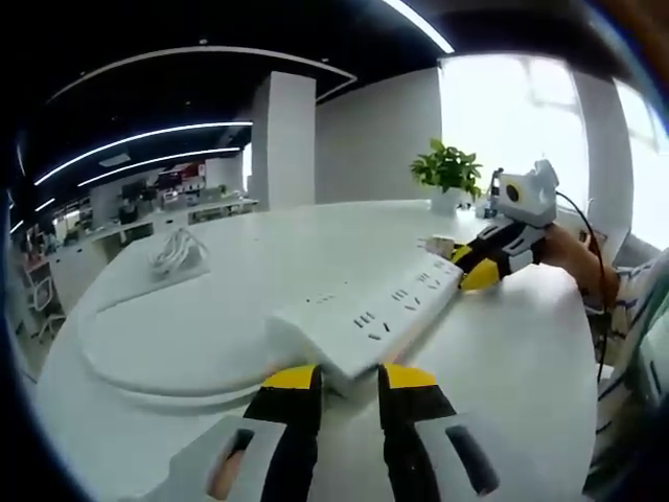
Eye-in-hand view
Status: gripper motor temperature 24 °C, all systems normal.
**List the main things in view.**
Power strip, white table, potted plant, grippers, cable, windows, ceiling lights

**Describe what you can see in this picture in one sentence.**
Two grippers with yellow-tipped fingers are at a white power strip on a round white table, with a potted plant and an office space behind.

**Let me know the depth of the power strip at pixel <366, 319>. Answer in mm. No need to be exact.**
129 millimetres

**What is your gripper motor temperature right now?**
My gripper motor temperature is 24 °C.

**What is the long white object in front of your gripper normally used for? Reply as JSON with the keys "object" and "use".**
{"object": "power strip", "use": "supplying electricity to several plugged-in devices"}

